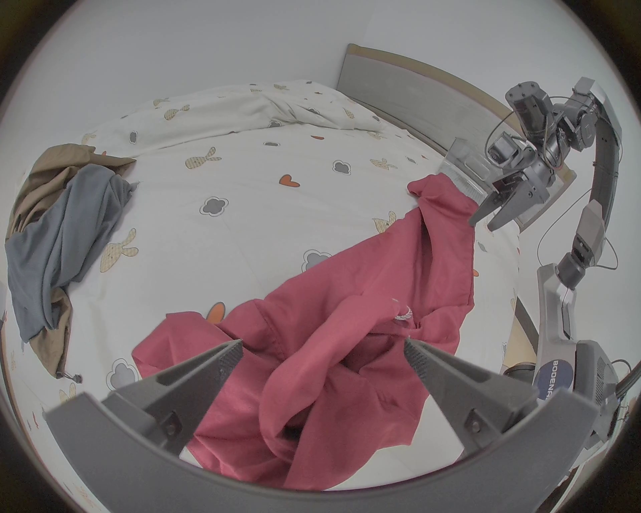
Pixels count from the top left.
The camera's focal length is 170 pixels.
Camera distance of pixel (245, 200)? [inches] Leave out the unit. 10.4
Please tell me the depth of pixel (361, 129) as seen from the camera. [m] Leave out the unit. 0.565
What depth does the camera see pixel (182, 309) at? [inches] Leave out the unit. 6.4
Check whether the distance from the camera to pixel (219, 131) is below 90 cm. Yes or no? yes
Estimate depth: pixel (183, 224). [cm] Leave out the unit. 21.7
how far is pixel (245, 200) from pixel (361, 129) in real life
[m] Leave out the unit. 0.575
